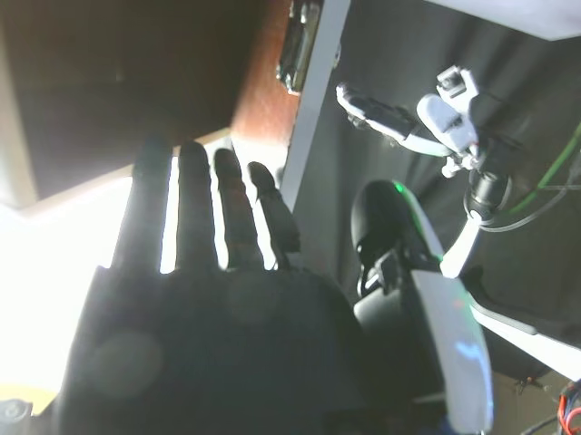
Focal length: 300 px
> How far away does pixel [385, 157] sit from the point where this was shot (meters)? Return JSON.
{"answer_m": 0.898}
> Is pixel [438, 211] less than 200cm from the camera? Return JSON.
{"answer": true}
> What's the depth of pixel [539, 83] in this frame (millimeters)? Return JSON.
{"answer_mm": 728}
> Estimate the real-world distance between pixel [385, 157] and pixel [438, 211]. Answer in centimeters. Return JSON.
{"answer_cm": 23.1}
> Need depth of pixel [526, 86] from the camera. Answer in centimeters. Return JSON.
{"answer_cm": 73.7}
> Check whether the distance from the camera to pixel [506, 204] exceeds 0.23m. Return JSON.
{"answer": true}
